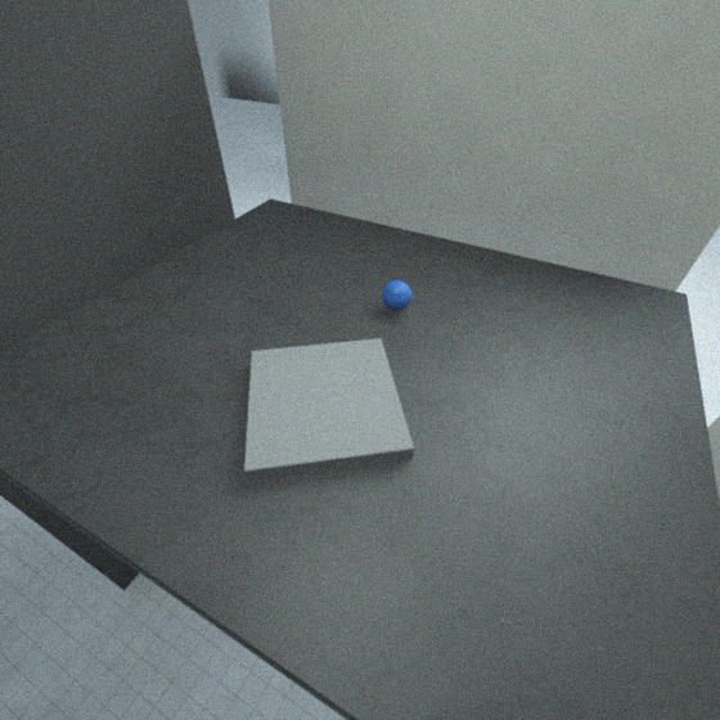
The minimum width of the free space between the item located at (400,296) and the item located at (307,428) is 71 mm.
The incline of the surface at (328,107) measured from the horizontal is 90 deg.
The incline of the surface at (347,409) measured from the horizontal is 0 deg.
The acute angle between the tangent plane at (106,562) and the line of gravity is 0 deg.
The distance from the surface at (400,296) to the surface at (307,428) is 227 mm.
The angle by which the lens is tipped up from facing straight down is 46 deg.
